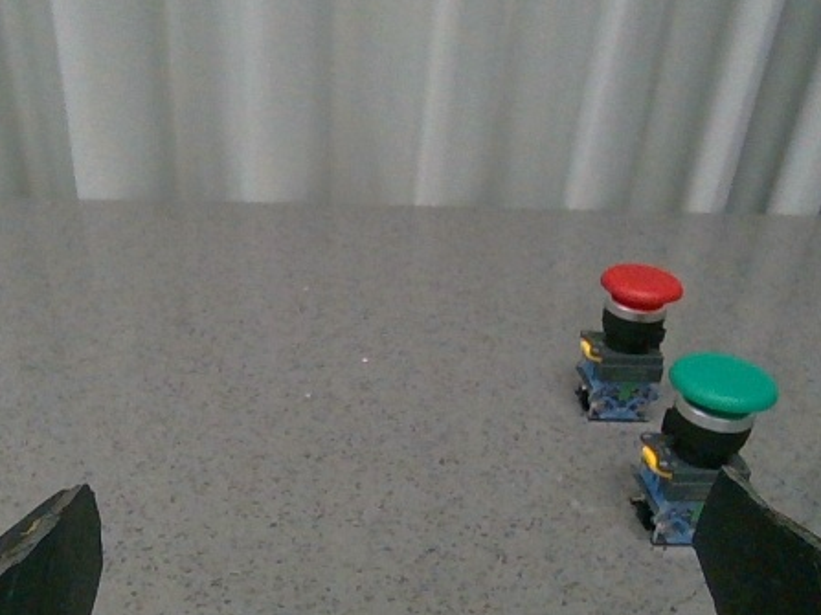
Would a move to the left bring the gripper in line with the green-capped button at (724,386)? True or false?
false
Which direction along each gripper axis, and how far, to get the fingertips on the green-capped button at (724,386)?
5.6 in right, then 3.3 in down, then 6.0 in forward
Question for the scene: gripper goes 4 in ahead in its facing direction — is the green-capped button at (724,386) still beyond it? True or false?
true
